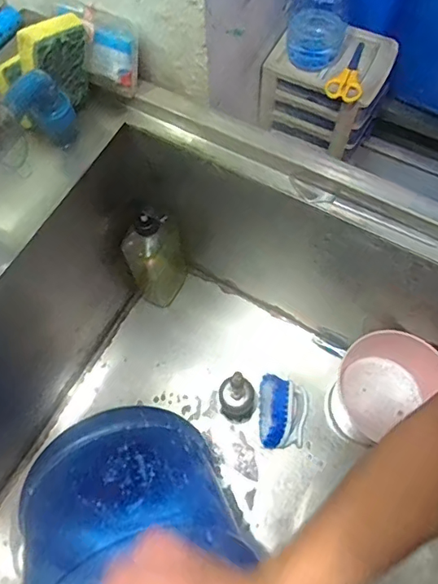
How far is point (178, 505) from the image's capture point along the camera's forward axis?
568mm

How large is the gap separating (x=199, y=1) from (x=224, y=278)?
1.883 ft

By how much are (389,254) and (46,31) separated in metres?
0.452

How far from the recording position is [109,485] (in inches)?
22.94

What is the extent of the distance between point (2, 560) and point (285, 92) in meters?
0.846

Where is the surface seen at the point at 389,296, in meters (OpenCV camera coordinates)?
(0.221, 0.004, 0.664)

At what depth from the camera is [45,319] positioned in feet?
2.933

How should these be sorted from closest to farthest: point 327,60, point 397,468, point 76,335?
1. point 397,468
2. point 327,60
3. point 76,335

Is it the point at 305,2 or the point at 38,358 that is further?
the point at 38,358

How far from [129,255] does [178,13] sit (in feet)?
1.229

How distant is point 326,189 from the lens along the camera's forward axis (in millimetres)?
559

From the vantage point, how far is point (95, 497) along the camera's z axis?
57.5 cm

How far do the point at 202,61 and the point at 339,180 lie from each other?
0.207 meters

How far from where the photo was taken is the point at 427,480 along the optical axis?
0.404 m

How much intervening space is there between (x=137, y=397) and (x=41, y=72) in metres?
0.569

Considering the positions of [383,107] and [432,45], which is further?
[383,107]

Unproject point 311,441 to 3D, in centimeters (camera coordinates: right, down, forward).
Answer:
(15.0, 24.1, 85.8)

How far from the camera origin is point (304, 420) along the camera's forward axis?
2.825 feet

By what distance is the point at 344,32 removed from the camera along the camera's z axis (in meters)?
0.720

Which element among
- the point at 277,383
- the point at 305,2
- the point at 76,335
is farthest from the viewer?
the point at 76,335

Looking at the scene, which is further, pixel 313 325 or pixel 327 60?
pixel 313 325

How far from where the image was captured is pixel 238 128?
565 mm

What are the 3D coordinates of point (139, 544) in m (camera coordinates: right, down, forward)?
(-0.073, 0.229, 0.487)
